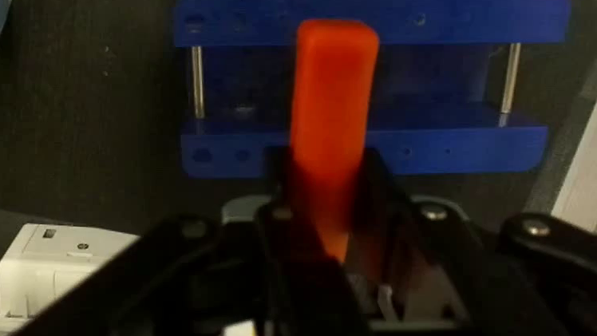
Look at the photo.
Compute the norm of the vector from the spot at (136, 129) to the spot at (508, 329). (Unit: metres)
About 0.351 m
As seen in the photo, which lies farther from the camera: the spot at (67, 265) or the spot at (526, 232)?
The spot at (67, 265)
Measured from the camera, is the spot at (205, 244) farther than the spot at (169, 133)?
No
